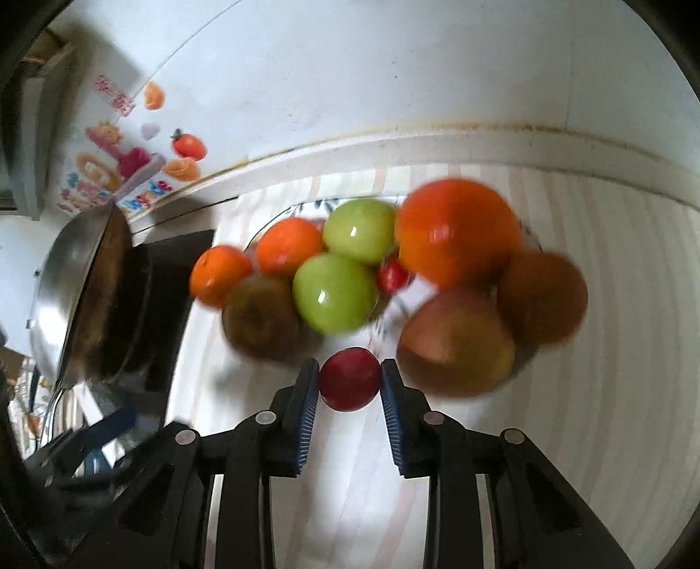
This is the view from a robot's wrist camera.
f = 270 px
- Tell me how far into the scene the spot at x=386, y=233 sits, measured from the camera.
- Looks like 19.0 cm.
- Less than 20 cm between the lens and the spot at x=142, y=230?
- No.
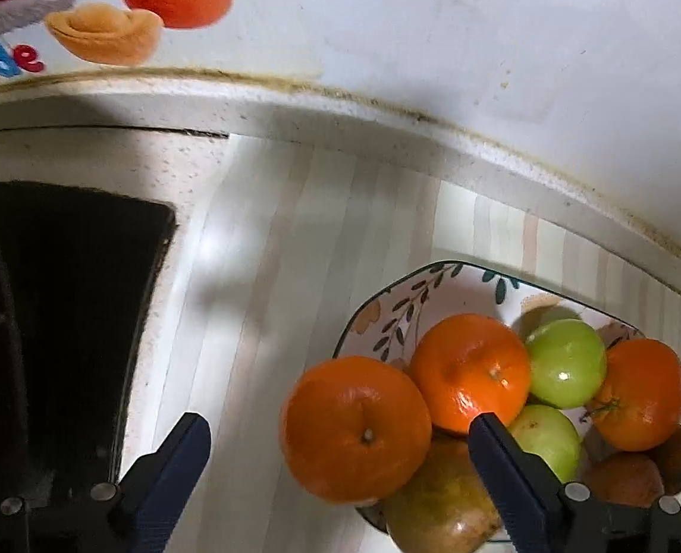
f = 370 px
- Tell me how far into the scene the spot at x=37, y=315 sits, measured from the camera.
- Looks like 18.0 cm.
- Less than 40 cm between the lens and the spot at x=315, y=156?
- Yes.
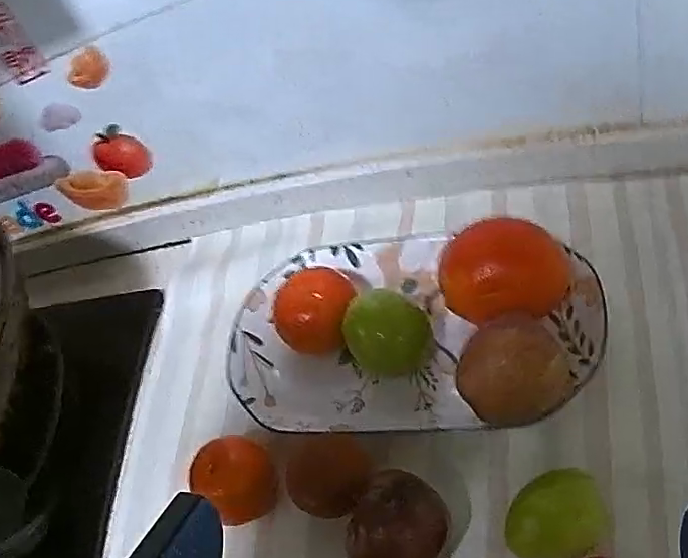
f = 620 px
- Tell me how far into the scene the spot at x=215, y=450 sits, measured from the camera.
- Looks like 40.9 cm.
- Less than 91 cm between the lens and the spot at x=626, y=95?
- Yes.
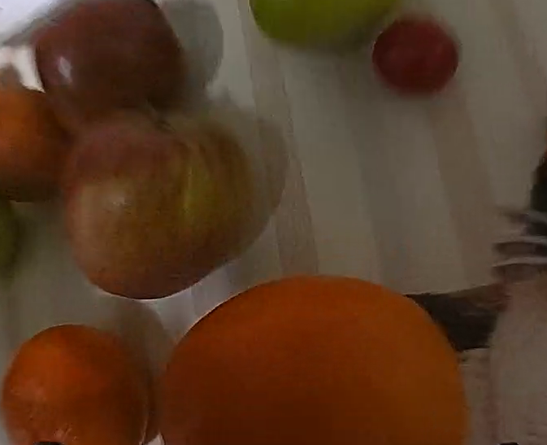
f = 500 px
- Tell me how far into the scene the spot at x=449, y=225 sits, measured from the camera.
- Looks like 16.7 cm.
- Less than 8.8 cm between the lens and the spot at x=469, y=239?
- No.
